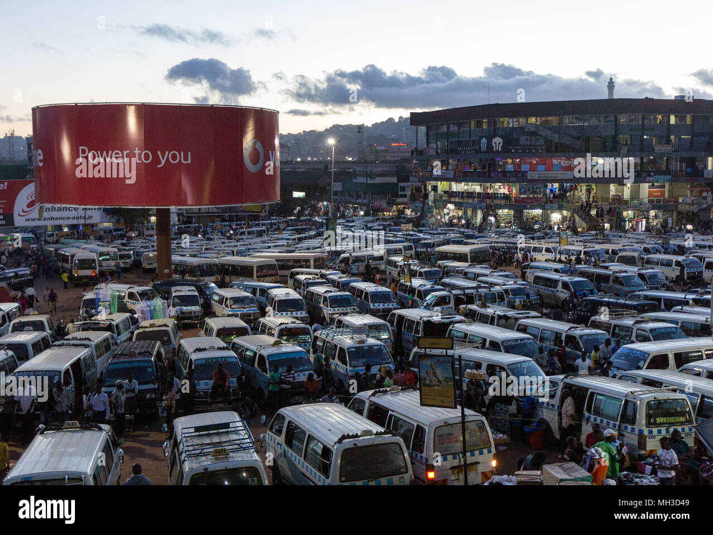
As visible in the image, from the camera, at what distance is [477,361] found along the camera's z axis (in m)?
14.7

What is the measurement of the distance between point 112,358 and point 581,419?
10367 mm

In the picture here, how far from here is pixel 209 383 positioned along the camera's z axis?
15245 millimetres

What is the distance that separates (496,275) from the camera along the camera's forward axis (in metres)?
28.9

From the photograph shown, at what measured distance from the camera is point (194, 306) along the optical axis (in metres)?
26.2

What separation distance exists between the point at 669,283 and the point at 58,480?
96.1ft

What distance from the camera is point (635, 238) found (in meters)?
46.1

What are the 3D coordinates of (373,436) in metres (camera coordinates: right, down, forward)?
(0.23, 2.27, 8.98)

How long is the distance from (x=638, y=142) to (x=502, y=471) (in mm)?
71496

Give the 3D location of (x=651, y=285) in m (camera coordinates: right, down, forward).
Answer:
(12.16, 0.75, 27.59)

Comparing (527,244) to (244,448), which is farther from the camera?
(527,244)

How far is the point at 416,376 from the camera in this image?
15623mm

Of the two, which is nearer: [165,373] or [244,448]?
[244,448]

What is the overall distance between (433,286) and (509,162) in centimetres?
5404

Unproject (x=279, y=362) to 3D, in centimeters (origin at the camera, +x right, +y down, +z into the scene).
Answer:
(-182, 224, 1571)

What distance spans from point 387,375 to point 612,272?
16352 mm

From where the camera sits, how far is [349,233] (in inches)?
1866

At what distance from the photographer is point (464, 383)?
1454 centimetres

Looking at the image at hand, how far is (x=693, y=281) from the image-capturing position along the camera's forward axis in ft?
103

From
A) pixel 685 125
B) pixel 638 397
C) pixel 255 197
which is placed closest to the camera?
pixel 638 397

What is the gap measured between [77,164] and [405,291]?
13.6 meters

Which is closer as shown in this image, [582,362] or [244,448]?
[244,448]
